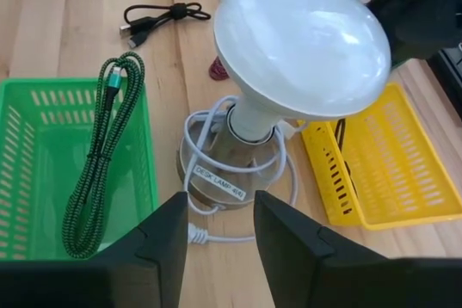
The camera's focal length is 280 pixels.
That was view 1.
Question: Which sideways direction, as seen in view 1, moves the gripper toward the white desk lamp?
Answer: right

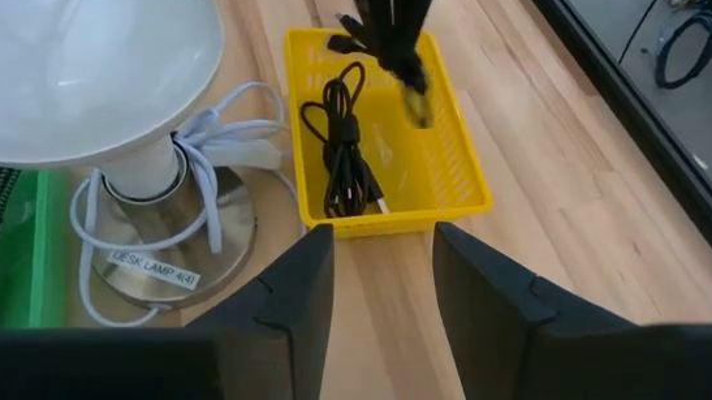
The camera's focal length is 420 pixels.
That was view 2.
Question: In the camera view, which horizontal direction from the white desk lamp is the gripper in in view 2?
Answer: right

